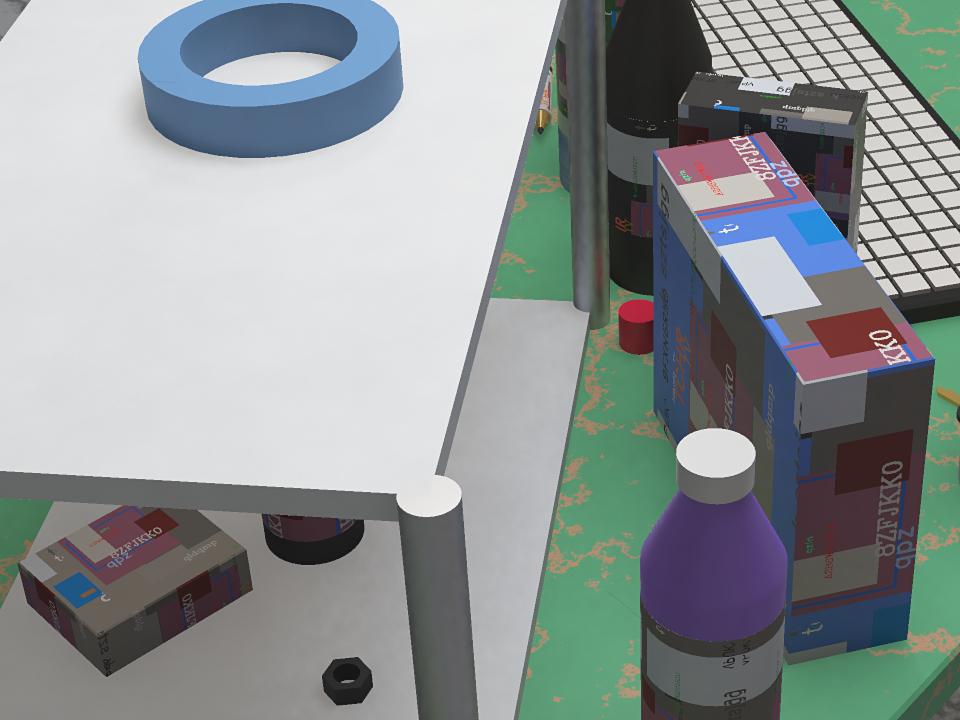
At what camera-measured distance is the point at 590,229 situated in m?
1.09

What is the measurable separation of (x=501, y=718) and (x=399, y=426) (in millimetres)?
250

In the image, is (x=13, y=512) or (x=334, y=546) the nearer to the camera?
(x=334, y=546)

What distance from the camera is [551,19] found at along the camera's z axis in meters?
0.91

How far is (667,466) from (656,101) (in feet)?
0.66

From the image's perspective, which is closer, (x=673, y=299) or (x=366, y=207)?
(x=366, y=207)

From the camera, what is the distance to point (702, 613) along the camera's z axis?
77.0cm

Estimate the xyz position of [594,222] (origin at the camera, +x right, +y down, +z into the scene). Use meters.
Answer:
(0.063, -0.075, 1.091)

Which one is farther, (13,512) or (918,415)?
(13,512)

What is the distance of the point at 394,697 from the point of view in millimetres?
891

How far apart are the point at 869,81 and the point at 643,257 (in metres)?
0.27

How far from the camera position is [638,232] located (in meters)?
1.13

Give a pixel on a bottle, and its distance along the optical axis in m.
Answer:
(712, 591), 0.766 m

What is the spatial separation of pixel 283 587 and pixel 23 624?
12.3 cm

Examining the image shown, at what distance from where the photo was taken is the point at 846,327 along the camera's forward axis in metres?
0.84

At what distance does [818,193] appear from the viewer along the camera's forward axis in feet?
3.28

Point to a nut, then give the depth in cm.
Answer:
(344, 673), 89.9 cm

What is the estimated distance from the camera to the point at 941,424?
1.05 metres

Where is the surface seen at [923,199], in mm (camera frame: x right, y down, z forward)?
(265, -96, 1194)
